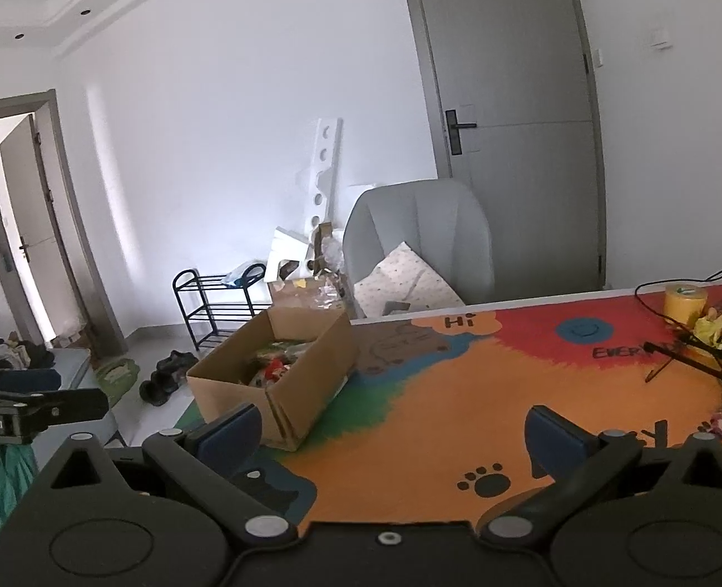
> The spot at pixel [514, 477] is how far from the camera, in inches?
14.8 in.
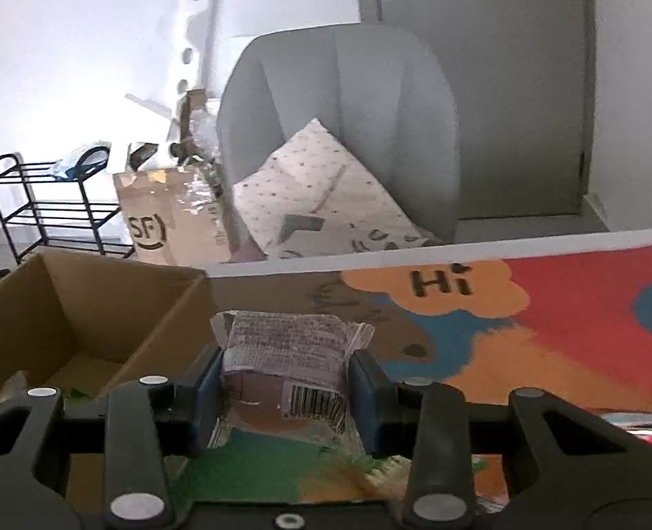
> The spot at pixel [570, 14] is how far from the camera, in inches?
61.4 in.
